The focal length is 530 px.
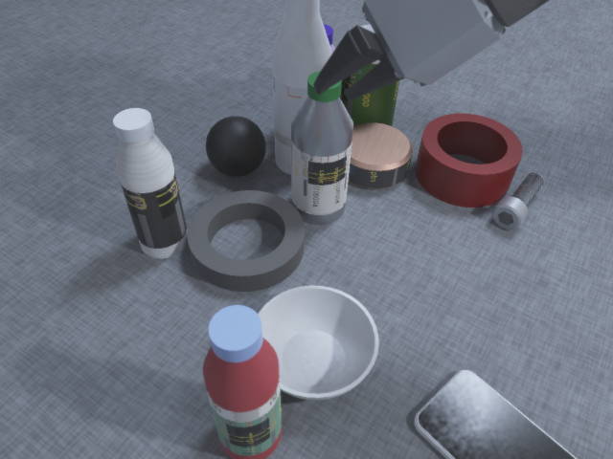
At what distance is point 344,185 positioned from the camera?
534mm

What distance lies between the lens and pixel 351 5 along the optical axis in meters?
0.91

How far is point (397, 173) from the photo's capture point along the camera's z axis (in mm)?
583

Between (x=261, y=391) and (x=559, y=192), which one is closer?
(x=261, y=391)

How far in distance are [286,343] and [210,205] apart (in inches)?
6.70

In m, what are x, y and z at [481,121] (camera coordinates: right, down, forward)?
(0.200, -0.123, 0.606)

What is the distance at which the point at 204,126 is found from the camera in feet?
2.20

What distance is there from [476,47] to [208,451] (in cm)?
33.8

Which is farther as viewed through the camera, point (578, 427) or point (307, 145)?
point (307, 145)

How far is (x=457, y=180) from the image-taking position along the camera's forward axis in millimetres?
557

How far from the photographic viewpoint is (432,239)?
546 mm

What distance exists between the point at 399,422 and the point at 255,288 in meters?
0.17

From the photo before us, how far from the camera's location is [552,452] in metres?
0.39

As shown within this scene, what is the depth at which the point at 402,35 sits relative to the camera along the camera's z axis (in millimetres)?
314

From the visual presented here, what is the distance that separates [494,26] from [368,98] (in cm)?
30.1

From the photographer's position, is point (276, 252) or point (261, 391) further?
point (276, 252)

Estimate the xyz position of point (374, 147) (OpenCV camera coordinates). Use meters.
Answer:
(0.075, -0.091, 0.591)
